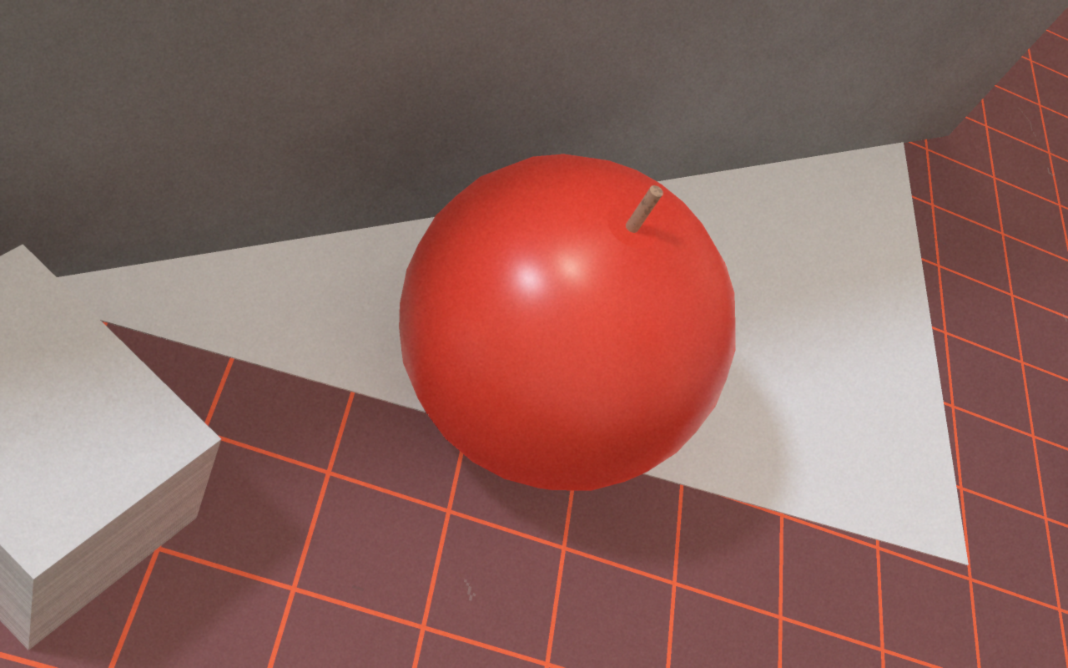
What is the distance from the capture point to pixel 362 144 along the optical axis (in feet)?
0.785

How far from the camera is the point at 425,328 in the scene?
211mm

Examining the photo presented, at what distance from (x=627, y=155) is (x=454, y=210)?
0.088m

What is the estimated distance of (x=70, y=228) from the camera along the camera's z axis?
220mm

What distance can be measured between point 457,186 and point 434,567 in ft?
0.299

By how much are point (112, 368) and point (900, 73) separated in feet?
0.758

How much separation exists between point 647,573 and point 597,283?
0.074m

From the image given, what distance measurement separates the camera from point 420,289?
21.4 cm

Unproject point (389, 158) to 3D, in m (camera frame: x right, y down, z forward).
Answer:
(-0.031, -0.038, 0.248)

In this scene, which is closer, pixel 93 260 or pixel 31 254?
pixel 31 254

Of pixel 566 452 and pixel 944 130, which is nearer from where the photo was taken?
pixel 566 452

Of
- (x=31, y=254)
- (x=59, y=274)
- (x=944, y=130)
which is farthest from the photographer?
(x=944, y=130)

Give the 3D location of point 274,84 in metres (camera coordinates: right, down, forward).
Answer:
(-0.048, -0.046, 0.212)

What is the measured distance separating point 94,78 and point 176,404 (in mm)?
55

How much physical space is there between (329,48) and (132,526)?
0.090m

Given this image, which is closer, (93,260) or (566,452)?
(566,452)

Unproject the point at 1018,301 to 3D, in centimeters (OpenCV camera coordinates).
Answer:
(14.3, -0.9, 34.2)

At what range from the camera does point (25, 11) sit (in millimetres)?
174

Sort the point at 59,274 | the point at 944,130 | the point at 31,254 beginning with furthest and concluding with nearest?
the point at 944,130
the point at 59,274
the point at 31,254

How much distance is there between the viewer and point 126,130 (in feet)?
0.672

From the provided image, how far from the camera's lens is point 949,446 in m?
0.296

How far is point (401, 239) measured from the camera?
26.9cm

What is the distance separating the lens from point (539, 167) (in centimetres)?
21.7
